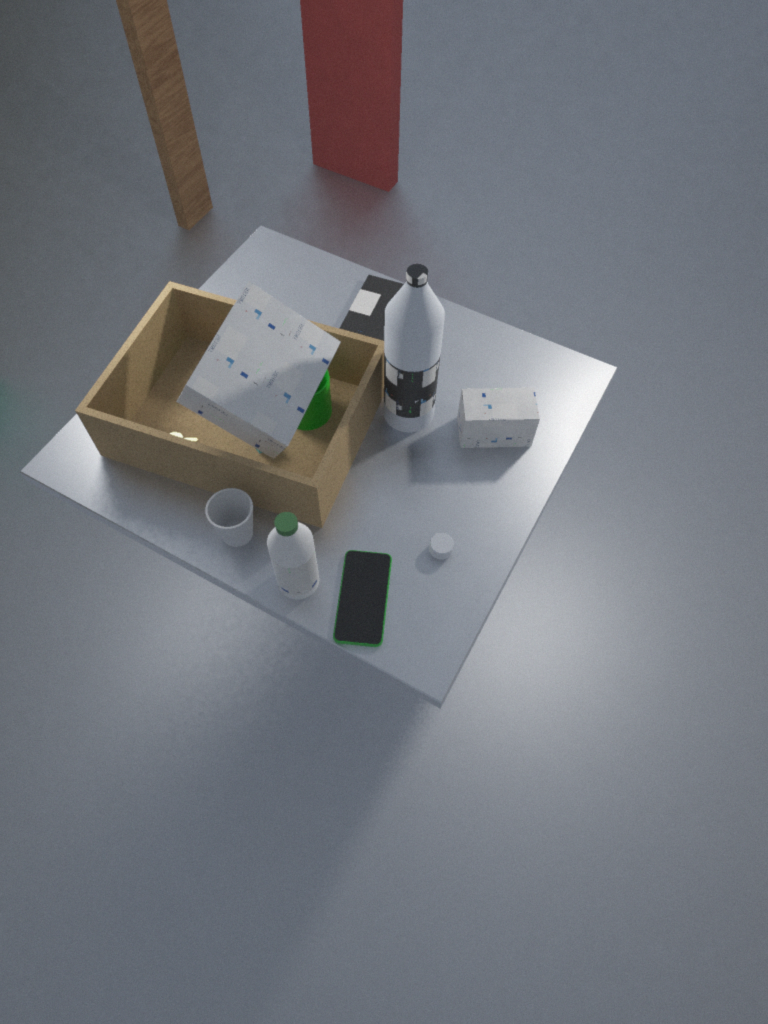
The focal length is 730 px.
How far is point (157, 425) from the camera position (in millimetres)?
1248

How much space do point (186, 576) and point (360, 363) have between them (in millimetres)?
944

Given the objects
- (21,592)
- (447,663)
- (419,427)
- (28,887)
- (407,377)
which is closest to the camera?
(447,663)

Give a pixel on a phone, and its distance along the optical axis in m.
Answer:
(363,598), 1.085 m

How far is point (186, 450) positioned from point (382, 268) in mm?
1650

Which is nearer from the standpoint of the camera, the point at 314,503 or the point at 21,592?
the point at 314,503

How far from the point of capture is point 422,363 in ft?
3.620

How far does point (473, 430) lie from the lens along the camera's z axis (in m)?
1.192

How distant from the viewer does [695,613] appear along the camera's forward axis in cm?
189.6

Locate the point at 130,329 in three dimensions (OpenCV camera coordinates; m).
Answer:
(-0.826, -0.595, 2.378)

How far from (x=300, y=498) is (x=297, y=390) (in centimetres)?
16.2

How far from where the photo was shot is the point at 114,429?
112.2 cm

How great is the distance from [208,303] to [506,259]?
1.592 metres

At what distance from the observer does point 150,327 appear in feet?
4.014

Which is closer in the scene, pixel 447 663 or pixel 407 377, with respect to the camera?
pixel 447 663

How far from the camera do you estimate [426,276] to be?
1000mm

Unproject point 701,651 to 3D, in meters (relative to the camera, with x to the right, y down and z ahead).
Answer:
(0.802, 0.352, 1.844)

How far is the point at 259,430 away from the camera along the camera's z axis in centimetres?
105.5

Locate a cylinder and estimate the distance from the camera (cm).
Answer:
[441,546], 111.7 cm
